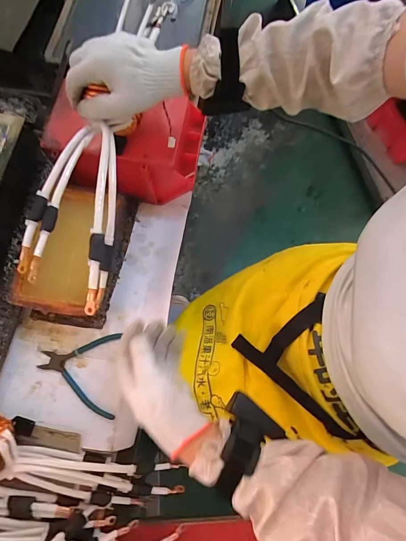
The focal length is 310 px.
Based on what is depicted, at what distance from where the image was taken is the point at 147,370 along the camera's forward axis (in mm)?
350

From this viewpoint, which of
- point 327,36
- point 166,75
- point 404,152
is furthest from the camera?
point 404,152

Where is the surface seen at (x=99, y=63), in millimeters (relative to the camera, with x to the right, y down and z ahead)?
(-118, -236, 351)

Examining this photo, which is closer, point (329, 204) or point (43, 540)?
point (43, 540)

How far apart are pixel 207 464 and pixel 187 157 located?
0.422m

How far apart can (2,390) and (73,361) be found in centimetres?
11.3

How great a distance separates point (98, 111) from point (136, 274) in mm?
253

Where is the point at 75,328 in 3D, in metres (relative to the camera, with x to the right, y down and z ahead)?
(-0.208, 0.095, 0.500)

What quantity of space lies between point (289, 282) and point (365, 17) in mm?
325

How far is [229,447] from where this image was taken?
0.318 m

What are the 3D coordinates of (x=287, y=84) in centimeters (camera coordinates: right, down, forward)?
(9.6, -21.2, 35.1)

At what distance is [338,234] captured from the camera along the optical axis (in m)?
1.534

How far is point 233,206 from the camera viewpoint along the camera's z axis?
1526 mm

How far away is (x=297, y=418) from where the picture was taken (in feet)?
1.444

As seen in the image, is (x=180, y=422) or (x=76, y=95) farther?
(x=76, y=95)

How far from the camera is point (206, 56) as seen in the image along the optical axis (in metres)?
0.345

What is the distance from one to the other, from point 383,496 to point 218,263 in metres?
1.202

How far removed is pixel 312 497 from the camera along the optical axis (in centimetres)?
29.0

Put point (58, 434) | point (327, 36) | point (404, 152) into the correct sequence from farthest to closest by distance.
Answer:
point (404, 152), point (58, 434), point (327, 36)

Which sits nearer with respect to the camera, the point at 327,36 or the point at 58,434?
the point at 327,36

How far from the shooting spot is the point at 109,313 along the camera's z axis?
507mm

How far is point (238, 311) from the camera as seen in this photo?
519 millimetres

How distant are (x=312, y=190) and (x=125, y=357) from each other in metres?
1.413
